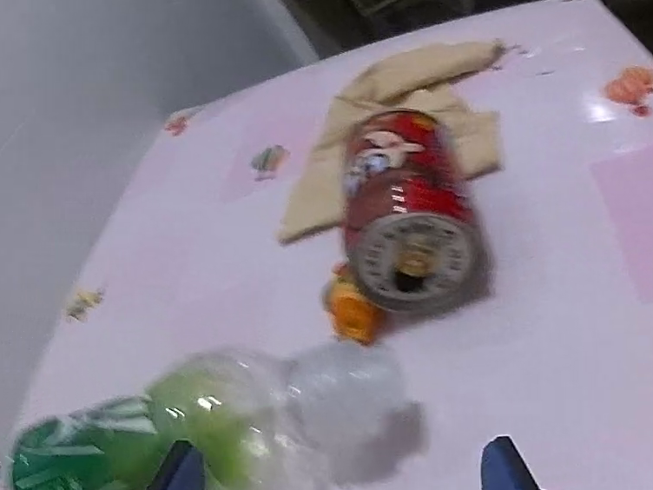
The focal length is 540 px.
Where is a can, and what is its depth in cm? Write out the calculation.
Location: (412, 240)
Opposite edges: (343, 228), (468, 197)
Size in pixels = √((468 - 343)² + (228 - 197)²) = 129 px
Physical size ≈ 5.6 cm
Depth = focal length · physical size / size in pixels = 540 · 5.6 / 129 = 23.4 cm
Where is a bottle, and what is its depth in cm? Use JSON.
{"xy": [267, 424], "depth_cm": 20.2}
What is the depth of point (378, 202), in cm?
22.1
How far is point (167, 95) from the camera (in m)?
0.766
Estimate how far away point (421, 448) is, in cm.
21.0
